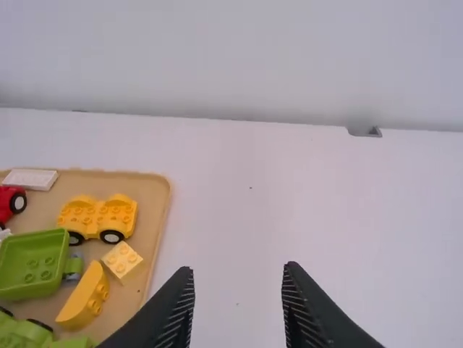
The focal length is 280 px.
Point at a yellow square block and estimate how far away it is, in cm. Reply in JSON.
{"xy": [121, 259], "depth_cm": 31.8}
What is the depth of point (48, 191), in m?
0.409
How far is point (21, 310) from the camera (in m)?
0.291
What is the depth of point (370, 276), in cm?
34.4
